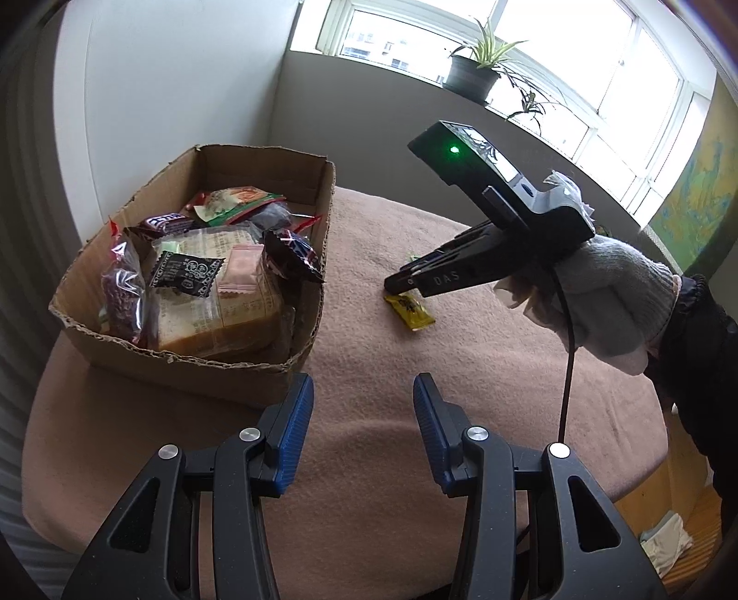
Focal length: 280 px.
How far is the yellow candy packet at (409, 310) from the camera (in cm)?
24.3
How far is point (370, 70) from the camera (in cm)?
52.7
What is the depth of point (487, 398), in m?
0.21
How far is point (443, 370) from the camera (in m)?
0.22
